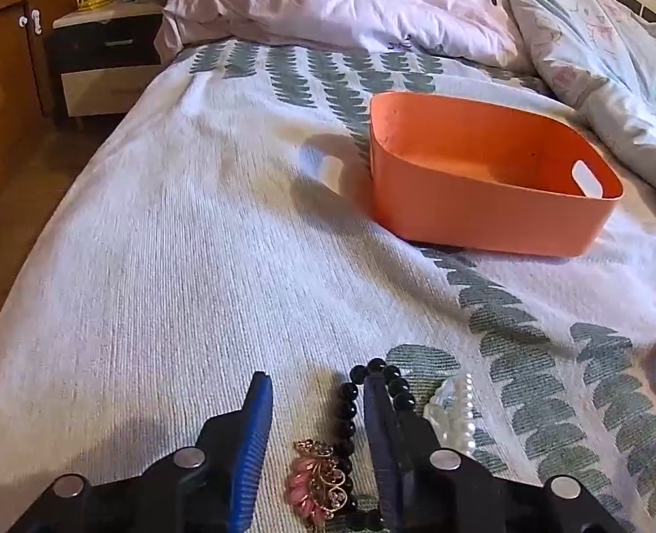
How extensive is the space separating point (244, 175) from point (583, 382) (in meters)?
0.280

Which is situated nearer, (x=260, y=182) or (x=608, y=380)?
(x=608, y=380)

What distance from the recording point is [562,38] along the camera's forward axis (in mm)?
633

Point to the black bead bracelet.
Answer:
(346,409)

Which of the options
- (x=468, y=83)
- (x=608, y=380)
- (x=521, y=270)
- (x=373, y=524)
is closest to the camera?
(x=373, y=524)

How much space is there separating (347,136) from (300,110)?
68 mm

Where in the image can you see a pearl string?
(467, 419)

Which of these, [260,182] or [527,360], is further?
[260,182]

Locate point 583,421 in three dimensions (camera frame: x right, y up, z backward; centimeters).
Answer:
(15.3, -9.0, -19.2)

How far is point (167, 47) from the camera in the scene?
0.670 m

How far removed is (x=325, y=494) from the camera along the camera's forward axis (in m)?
0.146

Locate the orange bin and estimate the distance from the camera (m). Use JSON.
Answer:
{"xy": [493, 184], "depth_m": 0.229}

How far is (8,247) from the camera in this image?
77.7 centimetres

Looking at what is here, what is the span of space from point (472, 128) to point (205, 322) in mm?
291

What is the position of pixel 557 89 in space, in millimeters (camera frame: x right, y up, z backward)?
(441, 342, -629)

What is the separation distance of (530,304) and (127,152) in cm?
36.1

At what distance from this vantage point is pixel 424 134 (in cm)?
35.1

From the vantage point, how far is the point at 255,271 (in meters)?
0.232

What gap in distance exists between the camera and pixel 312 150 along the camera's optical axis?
33.8 cm

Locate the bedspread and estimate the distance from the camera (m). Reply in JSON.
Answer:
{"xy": [179, 275], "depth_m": 0.223}

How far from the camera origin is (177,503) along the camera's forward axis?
6.2 centimetres
